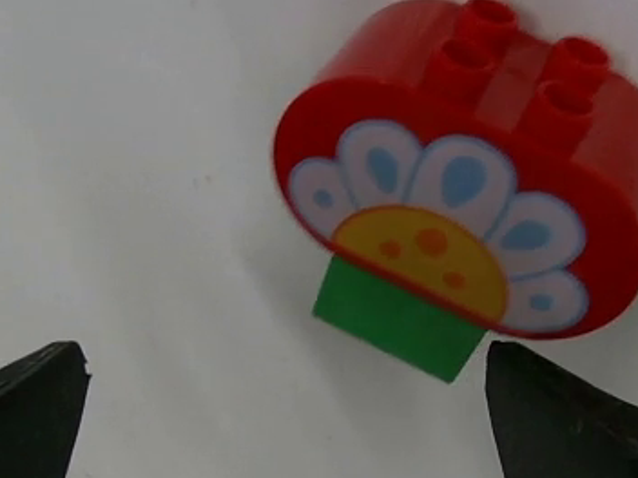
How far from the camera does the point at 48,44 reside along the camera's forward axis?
0.564 feet

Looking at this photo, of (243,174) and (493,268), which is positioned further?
(243,174)

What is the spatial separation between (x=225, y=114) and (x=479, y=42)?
6.8cm

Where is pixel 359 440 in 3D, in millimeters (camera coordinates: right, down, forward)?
(13, 65, 225)

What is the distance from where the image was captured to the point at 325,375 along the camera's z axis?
0.210 metres

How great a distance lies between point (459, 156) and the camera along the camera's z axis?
105 mm

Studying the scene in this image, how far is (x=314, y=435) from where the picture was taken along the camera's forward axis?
0.765 feet

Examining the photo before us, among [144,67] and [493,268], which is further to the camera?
[144,67]

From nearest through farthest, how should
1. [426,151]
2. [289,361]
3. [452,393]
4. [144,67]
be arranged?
[426,151]
[144,67]
[452,393]
[289,361]

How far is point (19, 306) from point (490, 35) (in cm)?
21.3

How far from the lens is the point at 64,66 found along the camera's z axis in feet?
0.572

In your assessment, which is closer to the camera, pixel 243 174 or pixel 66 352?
pixel 66 352

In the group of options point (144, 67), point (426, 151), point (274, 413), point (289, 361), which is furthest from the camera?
point (274, 413)

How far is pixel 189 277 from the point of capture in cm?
20.8

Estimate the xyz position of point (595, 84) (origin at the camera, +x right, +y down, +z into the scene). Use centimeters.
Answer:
(4.3, -2.4, 11.2)

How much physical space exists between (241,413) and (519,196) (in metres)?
0.165

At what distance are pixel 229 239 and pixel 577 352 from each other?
0.300 feet

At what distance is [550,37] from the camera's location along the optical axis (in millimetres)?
123

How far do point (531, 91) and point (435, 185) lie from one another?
20mm

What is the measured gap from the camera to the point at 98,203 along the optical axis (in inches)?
8.01

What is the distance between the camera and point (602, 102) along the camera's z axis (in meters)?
0.110

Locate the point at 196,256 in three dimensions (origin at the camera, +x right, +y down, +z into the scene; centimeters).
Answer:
(-3.4, 0.5, 19.9)
